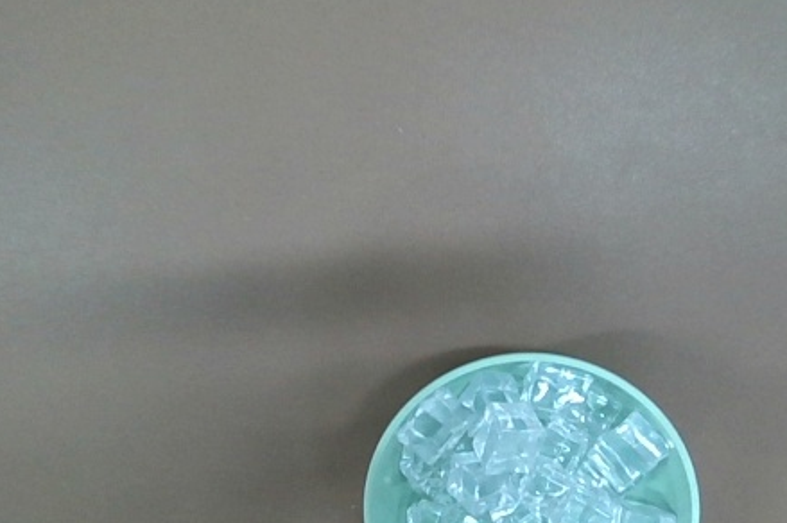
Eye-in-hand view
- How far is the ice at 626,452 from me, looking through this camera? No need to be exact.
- Maybe 28 cm.
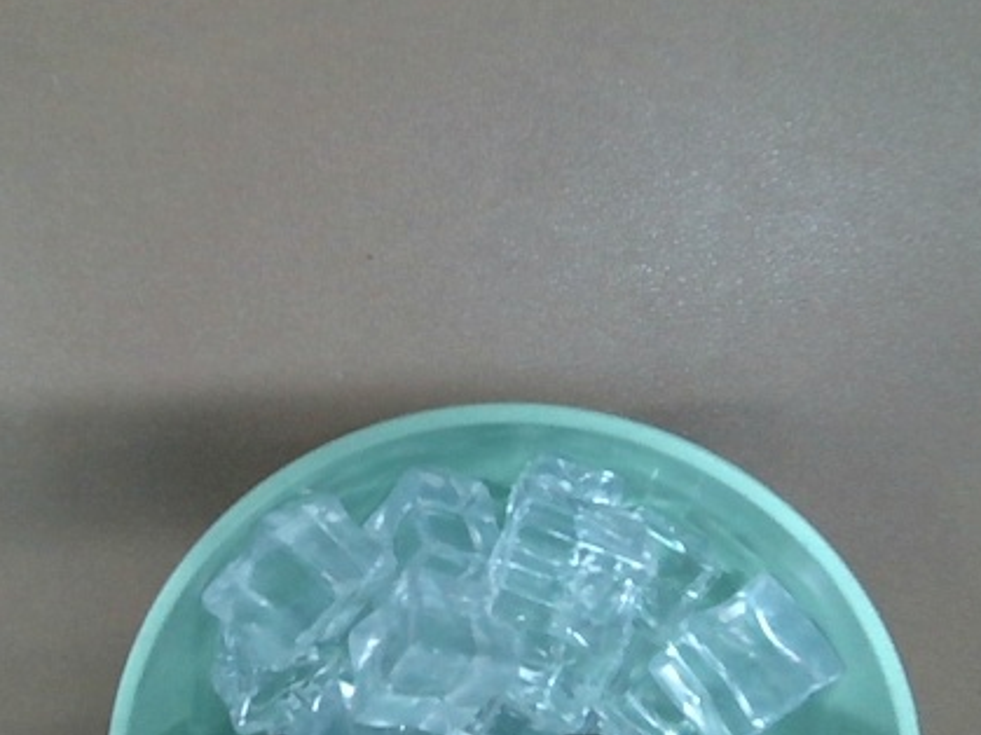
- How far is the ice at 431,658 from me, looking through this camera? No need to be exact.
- Maybe 16 cm.
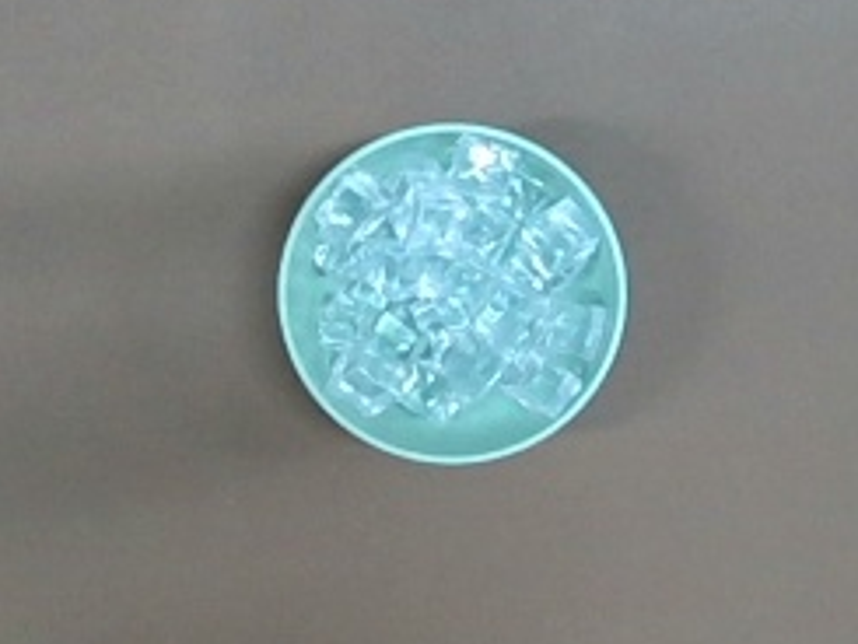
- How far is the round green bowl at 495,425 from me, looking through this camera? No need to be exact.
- Maybe 54 cm.
